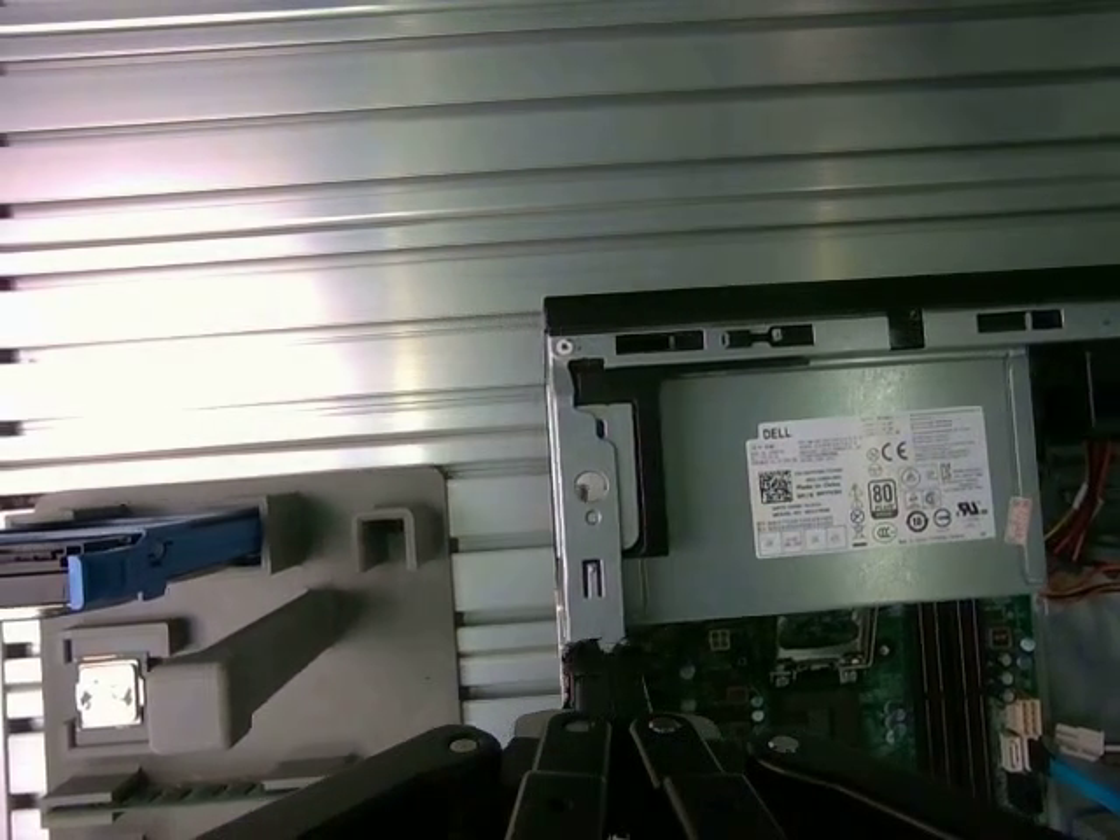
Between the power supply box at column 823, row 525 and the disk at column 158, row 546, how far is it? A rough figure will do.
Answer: 23 cm
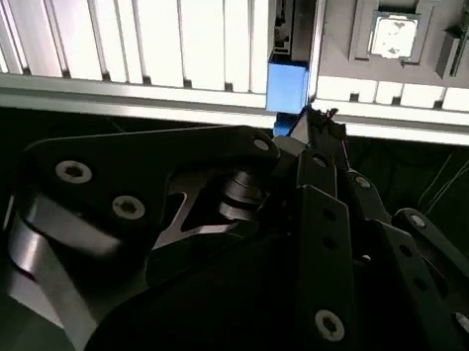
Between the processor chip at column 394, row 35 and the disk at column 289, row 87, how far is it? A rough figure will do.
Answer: 16 cm
